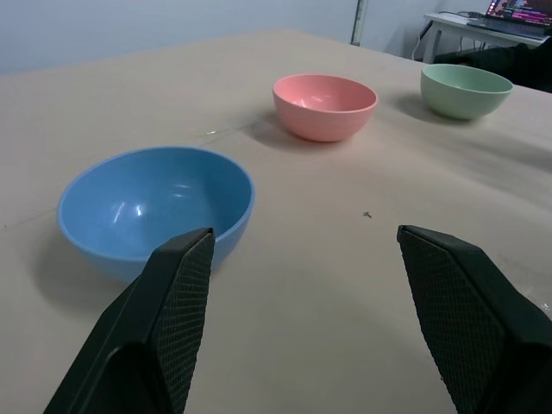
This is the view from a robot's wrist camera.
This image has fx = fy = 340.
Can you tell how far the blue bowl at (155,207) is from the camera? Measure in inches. 11.1
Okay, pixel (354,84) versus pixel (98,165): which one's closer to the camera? pixel (98,165)
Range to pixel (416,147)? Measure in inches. 16.8
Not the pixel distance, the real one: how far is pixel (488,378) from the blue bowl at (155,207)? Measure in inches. 10.4
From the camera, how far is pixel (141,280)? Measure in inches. 2.7
